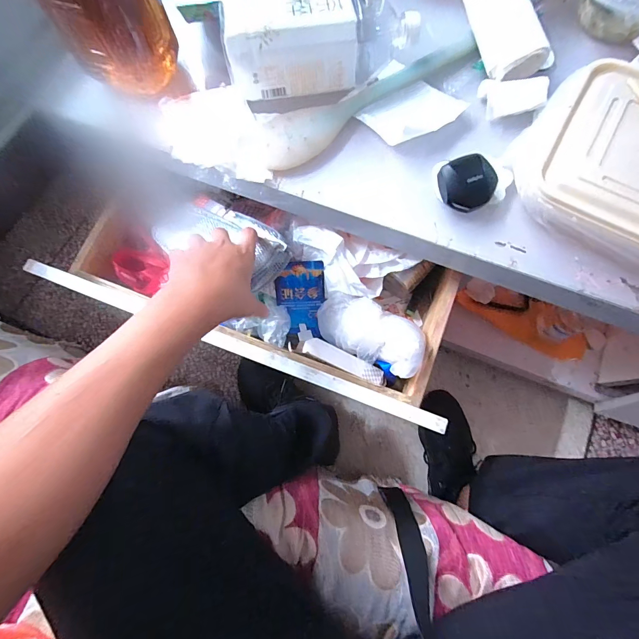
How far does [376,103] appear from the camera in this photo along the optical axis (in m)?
0.386

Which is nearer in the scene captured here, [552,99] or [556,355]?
[552,99]

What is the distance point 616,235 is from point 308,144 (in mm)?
309

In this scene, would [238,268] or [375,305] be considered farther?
[375,305]

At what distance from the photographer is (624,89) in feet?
1.096

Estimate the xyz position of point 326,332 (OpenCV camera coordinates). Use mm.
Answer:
(9, 18, 454)

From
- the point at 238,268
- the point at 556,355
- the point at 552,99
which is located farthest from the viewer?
the point at 556,355

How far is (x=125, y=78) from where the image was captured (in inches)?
15.09

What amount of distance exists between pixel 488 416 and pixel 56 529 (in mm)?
713

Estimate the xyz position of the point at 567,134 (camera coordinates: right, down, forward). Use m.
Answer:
(0.241, -0.180, 0.328)

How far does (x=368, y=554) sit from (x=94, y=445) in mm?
328

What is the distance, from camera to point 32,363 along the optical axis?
43.4cm

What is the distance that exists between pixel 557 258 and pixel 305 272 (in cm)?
28.4

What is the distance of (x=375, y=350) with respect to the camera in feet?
1.403

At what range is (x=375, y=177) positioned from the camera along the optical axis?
0.368 m

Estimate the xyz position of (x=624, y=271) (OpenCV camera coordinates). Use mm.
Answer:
(295, -46, 326)

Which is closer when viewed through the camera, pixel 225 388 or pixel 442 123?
pixel 442 123

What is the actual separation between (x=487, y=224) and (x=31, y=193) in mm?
982

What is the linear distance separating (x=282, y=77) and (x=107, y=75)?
0.658 feet

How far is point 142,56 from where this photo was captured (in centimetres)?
36.7

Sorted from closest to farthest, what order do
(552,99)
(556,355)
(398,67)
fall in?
(552,99)
(398,67)
(556,355)

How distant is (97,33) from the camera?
0.333 meters

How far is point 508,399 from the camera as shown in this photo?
0.709 metres
